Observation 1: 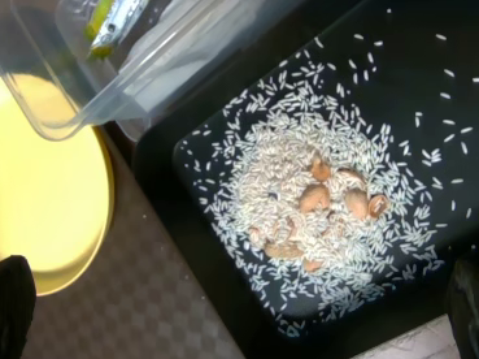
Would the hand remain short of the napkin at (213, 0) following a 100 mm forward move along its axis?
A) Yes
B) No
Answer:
A) Yes
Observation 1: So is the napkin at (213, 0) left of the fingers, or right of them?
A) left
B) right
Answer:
A) left
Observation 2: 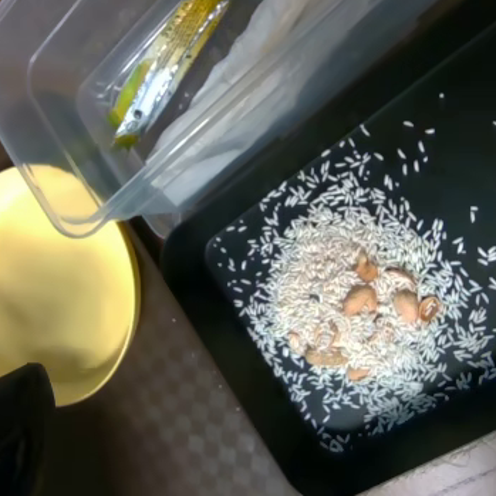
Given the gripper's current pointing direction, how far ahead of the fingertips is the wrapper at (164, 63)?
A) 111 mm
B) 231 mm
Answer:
B) 231 mm
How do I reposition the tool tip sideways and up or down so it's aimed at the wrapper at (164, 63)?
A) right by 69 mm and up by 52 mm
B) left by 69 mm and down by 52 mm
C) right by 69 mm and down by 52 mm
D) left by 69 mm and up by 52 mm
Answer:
D) left by 69 mm and up by 52 mm
